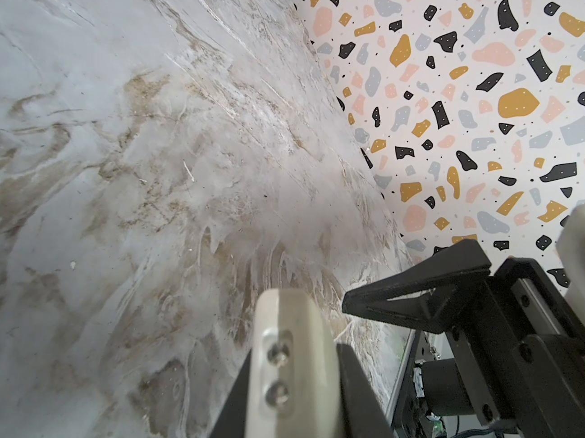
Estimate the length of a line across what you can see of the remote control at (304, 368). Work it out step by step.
Physical span ≈ 2.2 cm
Edges: (249, 368), (339, 368)
Span in pixels = 339 - 249 = 90 px
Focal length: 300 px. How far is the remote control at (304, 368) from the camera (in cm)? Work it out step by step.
Distance from the camera = focal length · physical span / span in pixels = 300 · 2.2 / 90 = 7.3 cm
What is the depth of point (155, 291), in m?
0.197
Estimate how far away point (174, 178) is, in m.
0.243
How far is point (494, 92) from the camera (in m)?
0.613
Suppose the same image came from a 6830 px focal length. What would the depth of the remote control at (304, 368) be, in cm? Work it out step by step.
Distance from the camera = focal length · physical span / span in pixels = 6830 · 2.2 / 90 = 167.0 cm
